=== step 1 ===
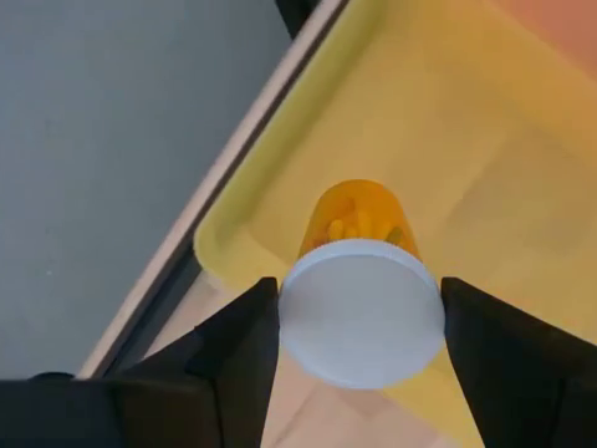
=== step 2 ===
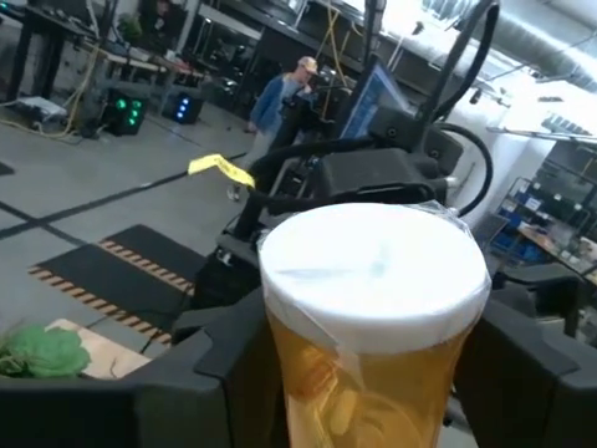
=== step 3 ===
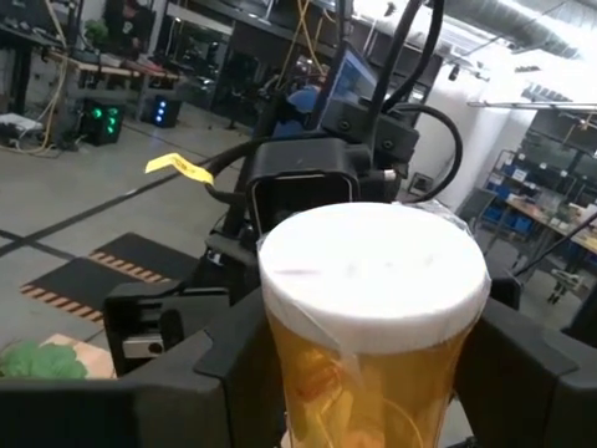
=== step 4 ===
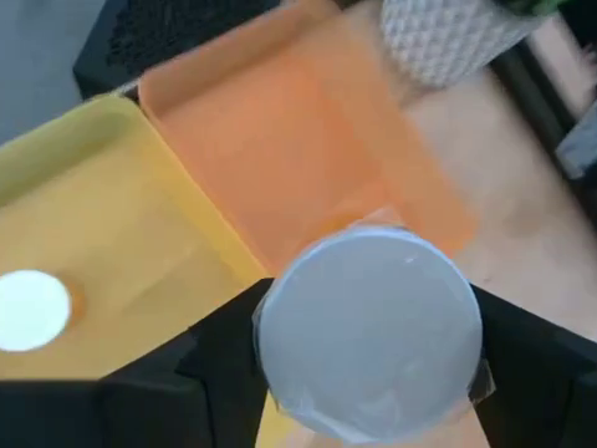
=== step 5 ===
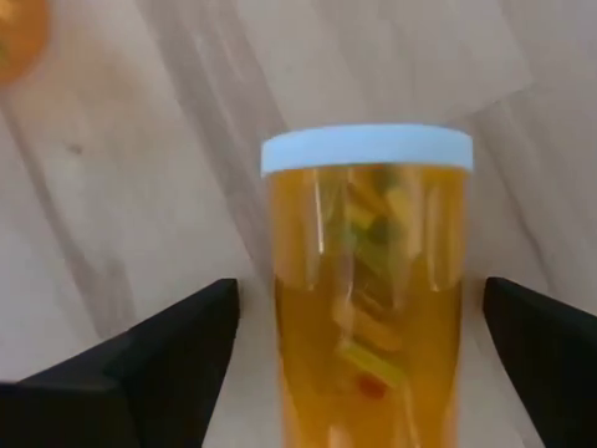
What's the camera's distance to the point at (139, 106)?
approximately 11.6 cm
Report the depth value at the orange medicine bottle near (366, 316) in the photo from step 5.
approximately 8.1 cm
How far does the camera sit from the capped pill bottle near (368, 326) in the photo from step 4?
approximately 8.0 cm
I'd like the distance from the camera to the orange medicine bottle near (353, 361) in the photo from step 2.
approximately 6.3 cm
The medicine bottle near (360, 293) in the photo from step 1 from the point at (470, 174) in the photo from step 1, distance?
approximately 18.3 cm
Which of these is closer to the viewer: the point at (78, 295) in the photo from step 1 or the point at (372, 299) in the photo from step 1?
the point at (372, 299) in the photo from step 1
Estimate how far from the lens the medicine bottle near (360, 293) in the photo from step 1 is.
approximately 9.7 cm
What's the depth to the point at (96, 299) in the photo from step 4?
approximately 30.8 cm
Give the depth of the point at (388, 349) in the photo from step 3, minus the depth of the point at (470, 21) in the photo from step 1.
-16.3 cm
